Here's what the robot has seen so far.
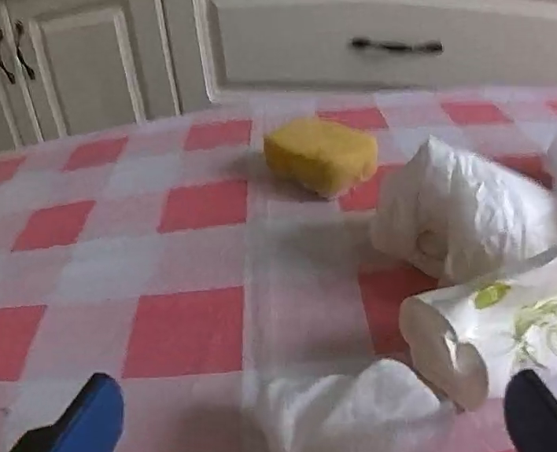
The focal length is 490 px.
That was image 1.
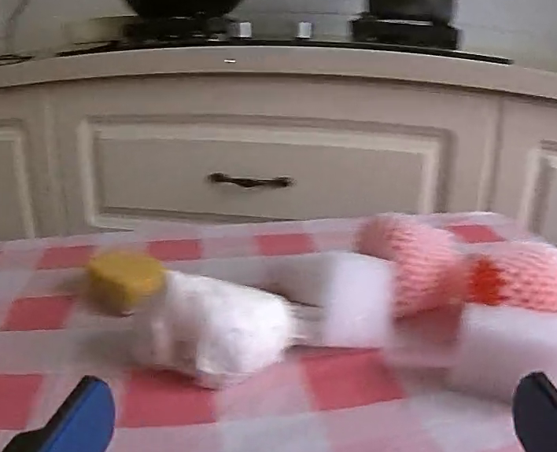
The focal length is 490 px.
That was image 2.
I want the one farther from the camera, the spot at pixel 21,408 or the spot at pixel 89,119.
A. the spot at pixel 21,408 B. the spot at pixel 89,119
B

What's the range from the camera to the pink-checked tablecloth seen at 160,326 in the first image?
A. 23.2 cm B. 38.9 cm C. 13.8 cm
A

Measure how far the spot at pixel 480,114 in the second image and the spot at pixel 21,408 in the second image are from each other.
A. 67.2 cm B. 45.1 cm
A

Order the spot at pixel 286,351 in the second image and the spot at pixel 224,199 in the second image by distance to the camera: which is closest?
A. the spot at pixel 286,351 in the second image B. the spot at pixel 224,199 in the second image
A

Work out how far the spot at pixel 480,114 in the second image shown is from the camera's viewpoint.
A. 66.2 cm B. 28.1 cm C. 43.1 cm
A

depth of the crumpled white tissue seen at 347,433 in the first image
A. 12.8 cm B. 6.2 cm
A

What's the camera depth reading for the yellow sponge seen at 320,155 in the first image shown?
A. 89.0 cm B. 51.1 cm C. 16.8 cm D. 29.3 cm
D

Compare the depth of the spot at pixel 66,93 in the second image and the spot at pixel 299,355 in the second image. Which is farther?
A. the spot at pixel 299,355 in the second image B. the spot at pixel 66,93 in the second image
B

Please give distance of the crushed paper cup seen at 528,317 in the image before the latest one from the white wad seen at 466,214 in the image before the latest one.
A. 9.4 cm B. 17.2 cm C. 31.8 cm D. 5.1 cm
D

